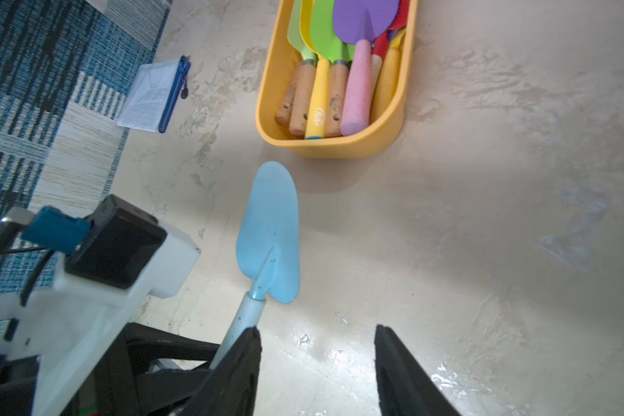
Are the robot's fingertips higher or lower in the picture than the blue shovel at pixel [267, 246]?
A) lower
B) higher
A
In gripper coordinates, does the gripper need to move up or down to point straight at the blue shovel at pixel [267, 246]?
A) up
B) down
B
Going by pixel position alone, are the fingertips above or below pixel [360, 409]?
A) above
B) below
A
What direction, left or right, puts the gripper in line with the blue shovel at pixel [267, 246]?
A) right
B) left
B
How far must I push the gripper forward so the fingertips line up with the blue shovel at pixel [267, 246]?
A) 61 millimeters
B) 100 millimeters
B
